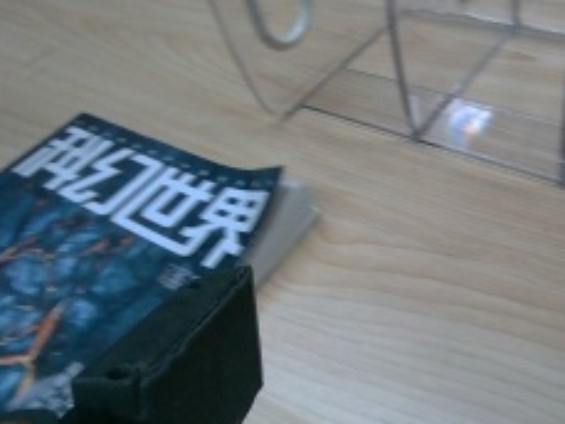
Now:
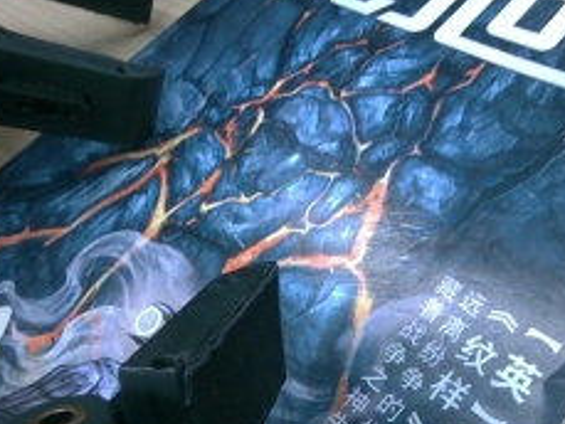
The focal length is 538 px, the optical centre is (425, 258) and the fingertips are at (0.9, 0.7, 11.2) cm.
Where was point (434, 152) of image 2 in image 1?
[91, 290]
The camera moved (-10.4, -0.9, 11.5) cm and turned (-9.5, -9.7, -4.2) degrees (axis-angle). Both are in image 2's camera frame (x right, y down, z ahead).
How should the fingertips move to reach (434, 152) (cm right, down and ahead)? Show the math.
Match in image 1: (91, 290)
Lens distortion: small
Without the rotation = (91, 290) rotated by (9.5, 9.7, 4.2) degrees = (206, 182)
Parallax in x = 206 − 434 = -228 px
Pixels from centre = 206 − 425 = -219 px
Depth = (focal length × move right − pixels from centre × move ahead) / parallax = (538 × (-10.4) − (-219) × 11.5) / (-228) = (-5595.2 − (-2518.5)) / (-228) = -3076.7 / (-228) = 13.5 cm
Right of the camera = (x − centre x) × depth / focal length = (434 − 425) × 13.5 / 538 = 0.2 cm
Down from the camera = (y − centre y) × depth / focal length = (152 − 258) × 13.5 / 538 = -2.7 cm
Offset = (right, down, depth) − fingertips = (0.2, -2.7, 13.5) − (0.9, 0.7, 11.2) = (-0.7, -3.4, 2.3) cm
If I closed now, would that point be between the fingertips? no
